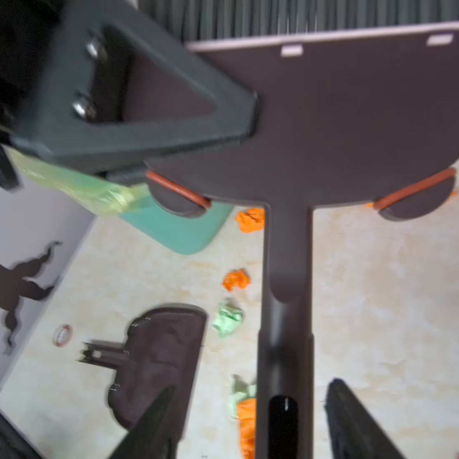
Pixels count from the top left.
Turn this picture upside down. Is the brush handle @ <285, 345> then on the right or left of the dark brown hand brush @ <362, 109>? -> Right.
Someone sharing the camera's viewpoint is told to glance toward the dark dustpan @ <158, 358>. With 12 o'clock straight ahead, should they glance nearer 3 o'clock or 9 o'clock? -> 9 o'clock.
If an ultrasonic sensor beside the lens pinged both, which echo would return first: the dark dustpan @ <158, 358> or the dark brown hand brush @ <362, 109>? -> The dark brown hand brush.
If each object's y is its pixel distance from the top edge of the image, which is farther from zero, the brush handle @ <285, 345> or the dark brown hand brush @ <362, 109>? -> The brush handle.
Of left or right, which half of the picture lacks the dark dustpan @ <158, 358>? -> Right.
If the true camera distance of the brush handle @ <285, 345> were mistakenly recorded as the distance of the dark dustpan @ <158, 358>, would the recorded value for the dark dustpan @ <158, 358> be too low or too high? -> Too low.
